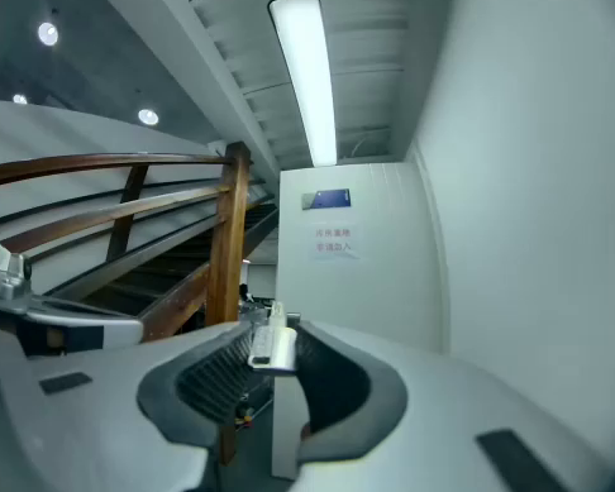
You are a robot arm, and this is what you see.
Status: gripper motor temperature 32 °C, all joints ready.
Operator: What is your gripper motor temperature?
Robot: 32 °C
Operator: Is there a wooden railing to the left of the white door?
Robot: Yes, there is.
Operator: Judging by depth only, is the spot at pixel (284, 175) nearer to the viewer than the spot at (266, 335)?
Robot: nope
Operator: Depth estimate for the spot at pixel (314, 141), please. (in inches)
Robot: 46.5 inches
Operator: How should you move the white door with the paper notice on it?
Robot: Swing it slowly and gently.
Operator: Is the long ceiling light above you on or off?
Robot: The long ceiling light is on.
